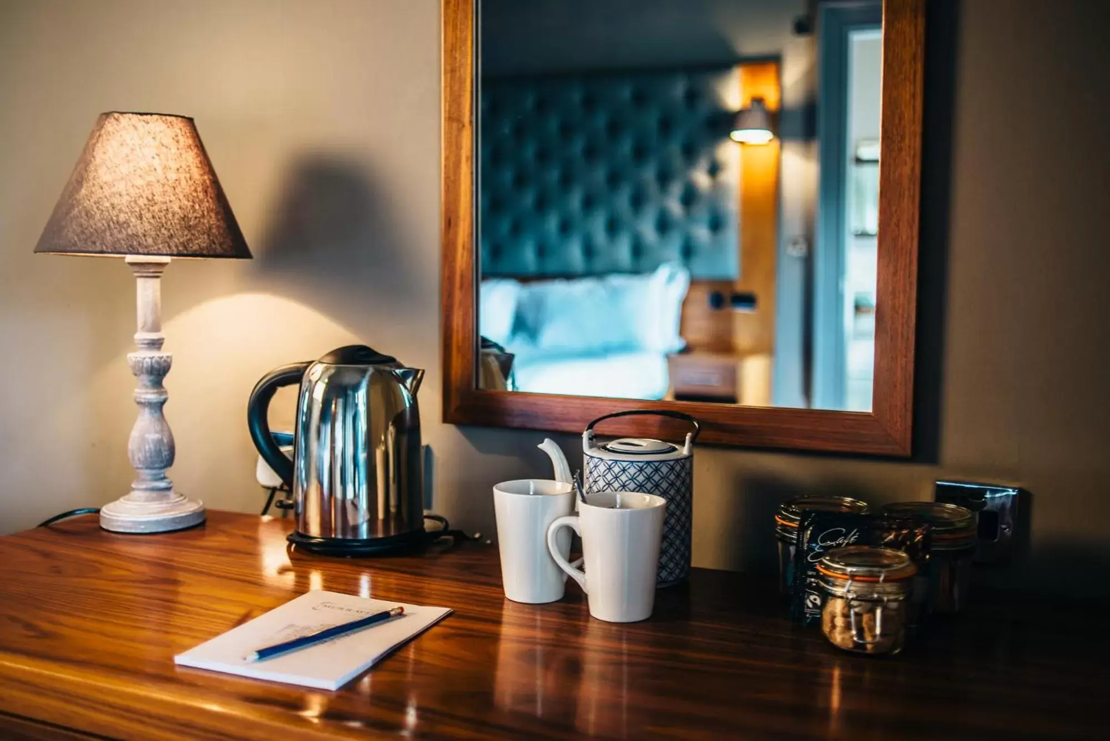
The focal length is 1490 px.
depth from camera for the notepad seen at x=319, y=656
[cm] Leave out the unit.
127.0
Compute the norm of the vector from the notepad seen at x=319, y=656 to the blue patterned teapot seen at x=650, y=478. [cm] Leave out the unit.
36.5
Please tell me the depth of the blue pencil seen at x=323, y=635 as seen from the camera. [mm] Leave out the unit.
1304
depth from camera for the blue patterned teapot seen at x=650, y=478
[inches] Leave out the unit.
56.7
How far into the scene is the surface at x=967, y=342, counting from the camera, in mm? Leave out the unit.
1457
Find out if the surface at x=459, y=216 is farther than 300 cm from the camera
no
